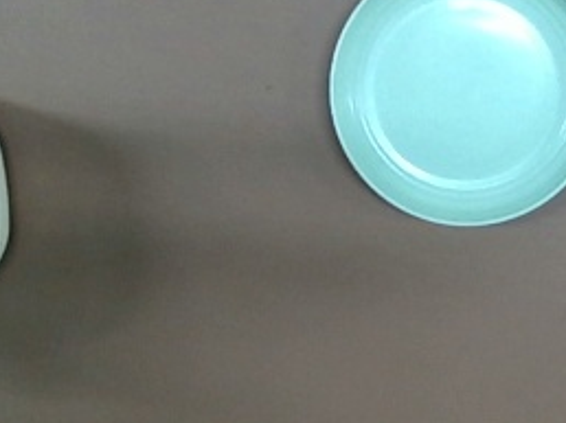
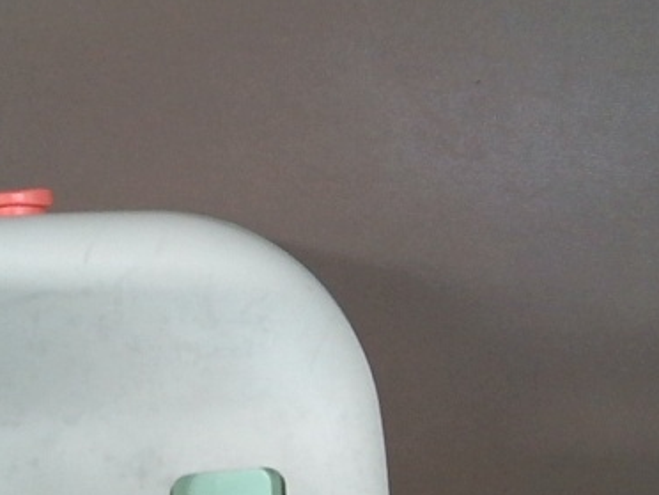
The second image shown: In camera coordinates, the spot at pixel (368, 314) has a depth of 0.33 m.
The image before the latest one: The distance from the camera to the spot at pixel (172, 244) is 0.68 m.
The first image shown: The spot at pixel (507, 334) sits 0.65 m from the camera.
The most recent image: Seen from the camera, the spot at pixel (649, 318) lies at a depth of 0.35 m.
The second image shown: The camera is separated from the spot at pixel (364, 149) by 0.33 m.
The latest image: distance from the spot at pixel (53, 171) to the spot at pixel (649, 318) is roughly 0.29 m
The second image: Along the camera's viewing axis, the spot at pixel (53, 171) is 0.31 m out.
